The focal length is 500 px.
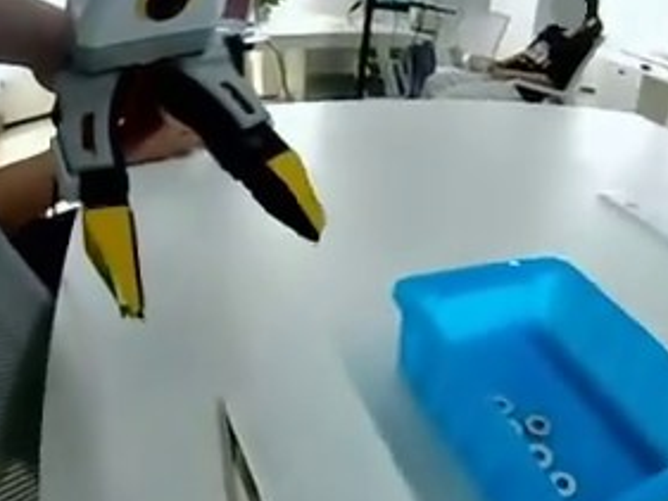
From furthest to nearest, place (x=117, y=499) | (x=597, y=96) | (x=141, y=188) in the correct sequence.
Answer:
(x=597, y=96) > (x=141, y=188) > (x=117, y=499)

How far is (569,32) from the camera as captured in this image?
205.8 cm

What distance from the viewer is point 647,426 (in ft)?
0.740

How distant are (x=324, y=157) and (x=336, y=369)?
1.195 ft

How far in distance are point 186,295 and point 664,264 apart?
42.7cm

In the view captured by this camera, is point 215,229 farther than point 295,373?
Yes

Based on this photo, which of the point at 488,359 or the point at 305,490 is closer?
the point at 305,490

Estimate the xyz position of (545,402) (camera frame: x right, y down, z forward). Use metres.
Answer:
(0.119, 0.085, 0.257)

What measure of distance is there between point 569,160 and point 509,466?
0.593 meters

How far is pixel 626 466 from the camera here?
8.37 inches

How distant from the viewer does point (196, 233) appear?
43.3 centimetres

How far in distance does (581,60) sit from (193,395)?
243.4cm

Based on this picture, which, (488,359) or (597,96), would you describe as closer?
(488,359)

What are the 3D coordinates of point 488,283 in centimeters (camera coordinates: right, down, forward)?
(9.1, 1.9, 28.6)

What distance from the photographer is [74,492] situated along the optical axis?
206 millimetres

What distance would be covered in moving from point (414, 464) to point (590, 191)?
0.470m

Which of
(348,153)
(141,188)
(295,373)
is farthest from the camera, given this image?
(348,153)

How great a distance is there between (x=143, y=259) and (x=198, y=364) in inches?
5.66

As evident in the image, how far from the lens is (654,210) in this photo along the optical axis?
531 mm

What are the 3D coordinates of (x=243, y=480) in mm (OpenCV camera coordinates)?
(-46, 107, 218)

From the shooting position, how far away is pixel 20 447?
25.0cm

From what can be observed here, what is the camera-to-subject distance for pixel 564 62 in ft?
6.897

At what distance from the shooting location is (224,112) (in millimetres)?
256
